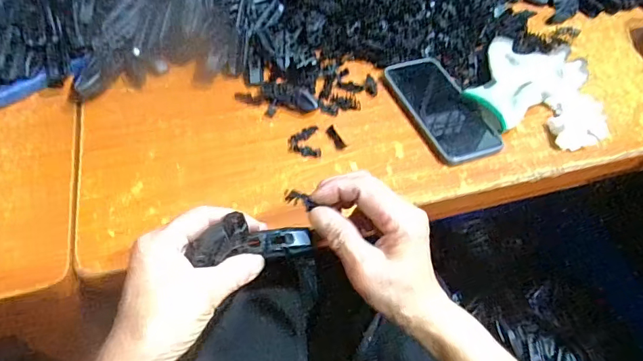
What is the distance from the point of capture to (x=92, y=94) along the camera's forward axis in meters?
0.508

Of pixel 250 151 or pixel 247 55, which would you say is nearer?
pixel 250 151

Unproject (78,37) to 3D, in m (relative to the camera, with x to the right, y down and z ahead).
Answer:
(-0.287, -0.169, 0.513)

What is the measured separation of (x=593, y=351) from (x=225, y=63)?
30.70 inches

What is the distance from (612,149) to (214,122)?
1.505ft

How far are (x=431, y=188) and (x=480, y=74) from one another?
0.205 metres

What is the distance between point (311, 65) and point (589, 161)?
342 millimetres

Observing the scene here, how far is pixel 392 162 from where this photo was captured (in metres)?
0.473

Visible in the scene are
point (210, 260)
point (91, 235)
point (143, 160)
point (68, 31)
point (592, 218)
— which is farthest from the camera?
point (592, 218)

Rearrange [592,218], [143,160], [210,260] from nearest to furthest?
[210,260] → [143,160] → [592,218]

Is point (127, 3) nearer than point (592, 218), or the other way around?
point (127, 3)

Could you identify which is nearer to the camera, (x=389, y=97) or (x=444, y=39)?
(x=389, y=97)

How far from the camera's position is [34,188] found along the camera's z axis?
43.2cm

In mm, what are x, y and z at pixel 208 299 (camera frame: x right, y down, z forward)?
(-79, 83, 301)

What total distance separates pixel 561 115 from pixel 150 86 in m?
0.499

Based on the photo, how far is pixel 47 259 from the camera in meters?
0.384

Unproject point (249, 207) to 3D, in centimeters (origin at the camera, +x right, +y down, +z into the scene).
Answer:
(-7.0, 2.7, 42.4)

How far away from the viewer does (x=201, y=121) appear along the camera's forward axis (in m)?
0.498

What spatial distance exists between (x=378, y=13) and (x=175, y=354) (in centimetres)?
49.3

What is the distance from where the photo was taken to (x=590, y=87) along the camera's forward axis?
577 millimetres

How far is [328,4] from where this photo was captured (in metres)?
0.604

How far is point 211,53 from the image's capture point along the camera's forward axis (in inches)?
20.54

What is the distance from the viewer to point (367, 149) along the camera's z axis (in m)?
0.482
